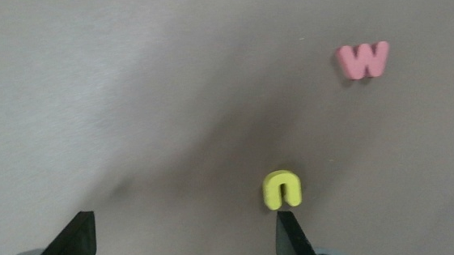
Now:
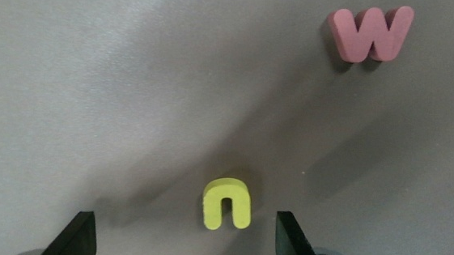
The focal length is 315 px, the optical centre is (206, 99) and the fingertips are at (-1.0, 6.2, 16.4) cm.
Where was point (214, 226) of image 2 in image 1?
[276, 206]
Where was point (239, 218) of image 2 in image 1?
[293, 198]
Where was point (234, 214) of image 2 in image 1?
[289, 196]
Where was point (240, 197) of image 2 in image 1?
[292, 182]
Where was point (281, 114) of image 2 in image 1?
[311, 119]
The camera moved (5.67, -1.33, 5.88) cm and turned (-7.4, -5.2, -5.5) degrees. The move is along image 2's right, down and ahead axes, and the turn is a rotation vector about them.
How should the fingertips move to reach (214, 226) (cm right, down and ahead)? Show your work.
Match in image 1: (276, 206)
Lens distortion: small
Without the rotation = (276, 206) rotated by (7.4, 5.2, 5.5) degrees = (295, 172)
Disparity in x = 295 - 214 = 81 px
Pixels from centre = 295 - 206 = 89 px
Depth = (focal length * move right - pixels from centre * move ahead) / disparity = (315 * 5.67 - 89 * 5.88) / 81 = (1786.05 - 523.32) / 81 = 1262.73 / 81 = 15.6 cm
Right of the camera = (x - centre x) * depth / focal length = (214 - 206) * 15.6 / 315 = 0.4 cm
Down from the camera = (y - centre y) * depth / focal length = (226 - 99) * 15.6 / 315 = 6.3 cm
Offset = (right, down, depth) - fingertips = (0.4, 6.3, 15.6) - (-1.0, 6.2, 16.4) = (1.4, 0.1, -0.8) cm
Between the fingers? yes
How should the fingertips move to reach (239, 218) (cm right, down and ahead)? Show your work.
Match in image 1: (293, 198)
Lens distortion: small
Without the rotation = (293, 198) rotated by (7.4, 5.2, 5.5) degrees = (313, 166)
Disparity in x = 313 - 239 = 74 px
Pixels from centre = 313 - 206 = 107 px
Depth = (focal length * move right - pixels from centre * move ahead) / disparity = (315 * 5.67 - 107 * 5.88) / 74 = (1786.05 - 629.16) / 74 = 1156.89 / 74 = 15.6 cm
Right of the camera = (x - centre x) * depth / focal length = (239 - 206) * 15.6 / 315 = 1.6 cm
Down from the camera = (y - centre y) * depth / focal length = (218 - 99) * 15.6 / 315 = 5.9 cm
Offset = (right, down, depth) - fingertips = (1.6, 5.9, 15.6) - (-1.0, 6.2, 16.4) = (2.6, -0.3, -0.8) cm
Between the fingers? maybe
